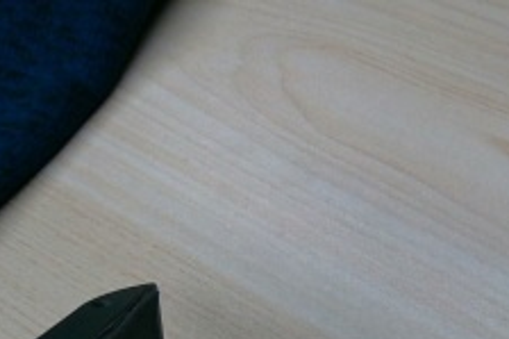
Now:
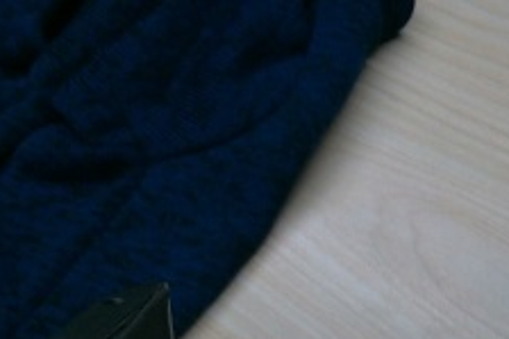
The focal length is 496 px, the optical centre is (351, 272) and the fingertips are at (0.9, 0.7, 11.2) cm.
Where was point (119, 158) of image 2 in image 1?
out of view
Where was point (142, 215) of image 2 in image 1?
out of view
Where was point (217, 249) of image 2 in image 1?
[47, 96]
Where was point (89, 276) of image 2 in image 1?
out of view
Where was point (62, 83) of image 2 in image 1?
out of view
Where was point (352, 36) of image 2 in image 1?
out of view
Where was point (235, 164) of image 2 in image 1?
[63, 3]
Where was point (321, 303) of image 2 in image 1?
[175, 148]
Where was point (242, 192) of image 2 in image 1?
[74, 32]
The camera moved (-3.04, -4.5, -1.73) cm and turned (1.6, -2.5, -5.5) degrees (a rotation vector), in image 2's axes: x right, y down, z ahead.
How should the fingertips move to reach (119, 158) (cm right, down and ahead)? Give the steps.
In image 1: out of view, so can't triangulate
Estimated depth ≈ 16.9 cm
Right of the camera = (x - centre x) * depth / focal length = (119 - 351) * 16.9 / 496 = -7.9 cm
Down from the camera = (y - centre y) * depth / focal length = (158 - 272) * 16.9 / 496 = -3.9 cm
From the fingertips = (right, down, depth) - fingertips = (-7.9, -3.9, 16.9) - (0.9, 0.7, 11.2) = (-8.8, -4.6, 5.7) cm
Between the fingers? no
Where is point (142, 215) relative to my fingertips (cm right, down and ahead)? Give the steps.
In image 1: out of view, so can't triangulate
Estimated depth ≈ 16.3 cm
Right of the camera = (x - centre x) * depth / focal length = (142 - 351) * 16.3 / 496 = -6.9 cm
Down from the camera = (y - centre y) * depth / focal length = (215 - 272) * 16.3 / 496 = -1.9 cm
From the fingertips = (right, down, depth) - fingertips = (-6.9, -1.9, 16.3) - (0.9, 0.7, 11.2) = (-7.8, -2.6, 5.1) cm
Between the fingers? no
